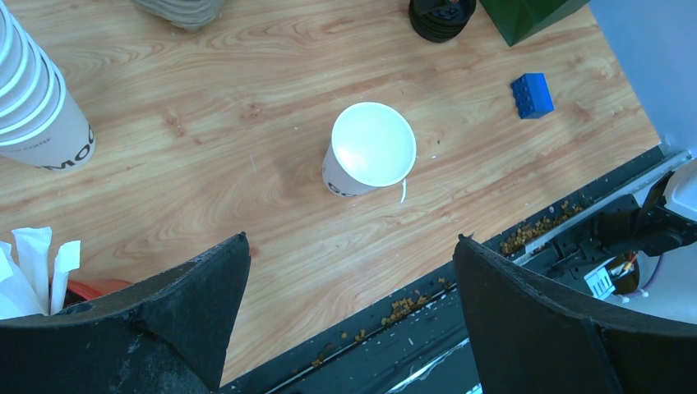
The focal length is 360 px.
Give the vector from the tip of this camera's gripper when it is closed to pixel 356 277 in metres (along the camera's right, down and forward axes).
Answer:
(0.003, 0.075, 0.281)

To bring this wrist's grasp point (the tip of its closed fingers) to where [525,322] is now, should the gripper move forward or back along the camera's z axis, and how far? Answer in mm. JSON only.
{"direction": "back", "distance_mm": 61}

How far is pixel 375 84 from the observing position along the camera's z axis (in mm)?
496

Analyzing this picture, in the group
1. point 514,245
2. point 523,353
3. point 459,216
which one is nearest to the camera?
point 523,353

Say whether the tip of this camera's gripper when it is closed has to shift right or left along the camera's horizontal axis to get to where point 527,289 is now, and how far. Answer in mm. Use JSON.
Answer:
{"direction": "right", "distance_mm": 45}

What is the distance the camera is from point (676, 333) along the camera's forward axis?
0.163 feet

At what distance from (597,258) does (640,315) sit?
0.57m

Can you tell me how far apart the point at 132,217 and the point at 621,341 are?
41.8cm

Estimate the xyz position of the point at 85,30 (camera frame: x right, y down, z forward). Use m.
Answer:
(-0.303, -0.191, 0.394)

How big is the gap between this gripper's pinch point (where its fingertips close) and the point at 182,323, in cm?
7.5

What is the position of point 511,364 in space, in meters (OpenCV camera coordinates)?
(0.043, 0.045, 0.096)

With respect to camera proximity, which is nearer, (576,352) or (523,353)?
(576,352)

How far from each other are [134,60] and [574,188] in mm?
647

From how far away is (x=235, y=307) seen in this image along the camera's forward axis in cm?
13.1

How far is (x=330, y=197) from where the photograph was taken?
44.1cm

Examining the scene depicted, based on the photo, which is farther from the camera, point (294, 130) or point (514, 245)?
point (514, 245)

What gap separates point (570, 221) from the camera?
1.811ft

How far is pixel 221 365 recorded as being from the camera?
0.12 metres

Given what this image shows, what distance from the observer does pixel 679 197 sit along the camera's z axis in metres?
0.41

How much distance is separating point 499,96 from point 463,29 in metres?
0.12

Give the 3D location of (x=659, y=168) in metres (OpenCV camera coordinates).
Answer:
(0.563, -0.059, 0.648)

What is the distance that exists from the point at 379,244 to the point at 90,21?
0.42 meters

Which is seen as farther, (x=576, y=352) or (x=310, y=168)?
(x=310, y=168)

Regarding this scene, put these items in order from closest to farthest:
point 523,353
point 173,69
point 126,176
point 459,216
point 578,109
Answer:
1. point 523,353
2. point 126,176
3. point 173,69
4. point 459,216
5. point 578,109

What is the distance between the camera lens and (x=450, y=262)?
0.48 meters

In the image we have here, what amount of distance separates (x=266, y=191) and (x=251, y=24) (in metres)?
0.22

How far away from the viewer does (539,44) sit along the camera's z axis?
0.62 metres
